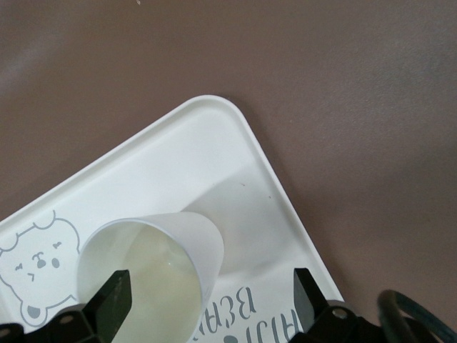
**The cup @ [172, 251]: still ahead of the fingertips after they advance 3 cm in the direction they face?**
Yes.

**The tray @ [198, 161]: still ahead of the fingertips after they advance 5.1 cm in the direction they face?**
Yes.

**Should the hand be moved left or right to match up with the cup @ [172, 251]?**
left

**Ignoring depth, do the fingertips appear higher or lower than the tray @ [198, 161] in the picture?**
Lower.

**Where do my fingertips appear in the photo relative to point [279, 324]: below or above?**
Above.

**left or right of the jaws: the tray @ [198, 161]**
left

